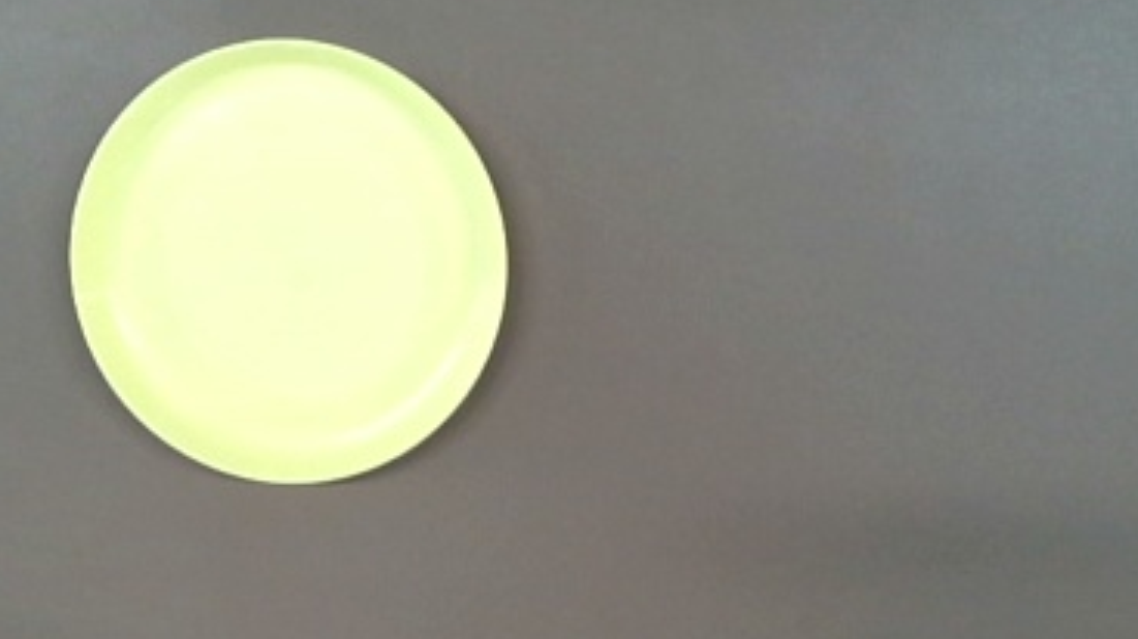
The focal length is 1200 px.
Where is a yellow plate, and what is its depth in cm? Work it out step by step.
Pixel: (289, 249)
Edges: (288, 41), (288, 482)
Size in pixels = 482 - 41 = 441 px
Physical size: about 18.3 cm
Depth = focal length * physical size / size in pixels = 1200 * 18.3 / 441 = 49.8 cm
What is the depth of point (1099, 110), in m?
0.494
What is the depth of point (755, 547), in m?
0.541
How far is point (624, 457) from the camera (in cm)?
53.4
